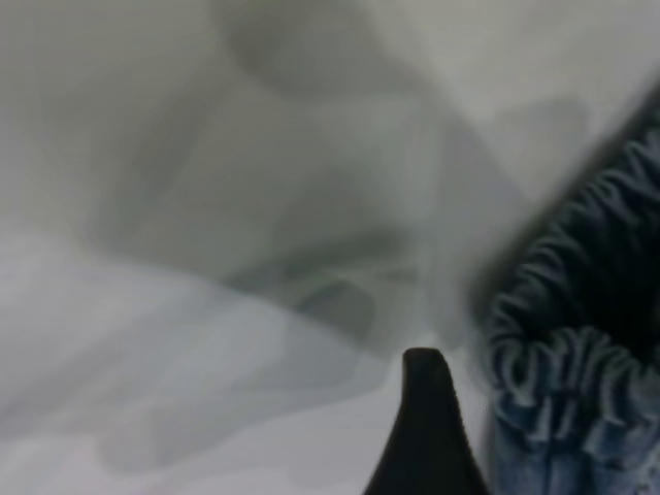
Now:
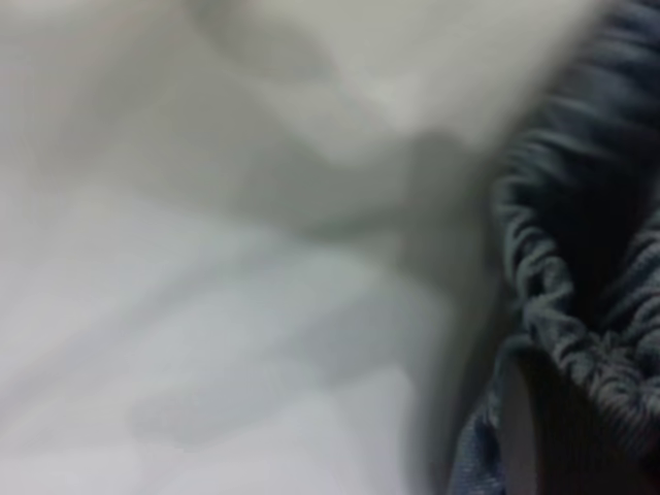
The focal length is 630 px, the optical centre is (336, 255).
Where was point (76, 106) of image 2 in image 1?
out of view
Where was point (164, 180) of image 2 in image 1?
[352, 54]
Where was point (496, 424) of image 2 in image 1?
on the gripper
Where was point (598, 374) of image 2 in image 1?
on the gripper
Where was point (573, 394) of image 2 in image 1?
on the gripper
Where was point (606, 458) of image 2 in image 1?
on the gripper
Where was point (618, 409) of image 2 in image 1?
on the gripper
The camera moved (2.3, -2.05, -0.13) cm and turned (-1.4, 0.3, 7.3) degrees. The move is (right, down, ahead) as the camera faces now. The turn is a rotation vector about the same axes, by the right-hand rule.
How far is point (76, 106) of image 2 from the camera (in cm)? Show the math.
Match in image 1: out of view, so can't triangulate
Depth ≈ 8.1 cm
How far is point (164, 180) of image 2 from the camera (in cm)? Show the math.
Match in image 1: (352, 54)
Lens distortion: small
With the camera's turn undone = (352, 54) rotated by (1.4, -0.3, -7.3) degrees = (322, 37)
Disparity in x = 322 - 164 = 158 px
Pixels from centre = 322 - 336 = -14 px
Depth = (focal length × move right - pixels from centre × move ahead) / disparity = (630 × 2.3 - (-14) × (-0.13)) / 158 = (1449 - 1.82) / 158 = 1447.18 / 158 = 9.2 cm
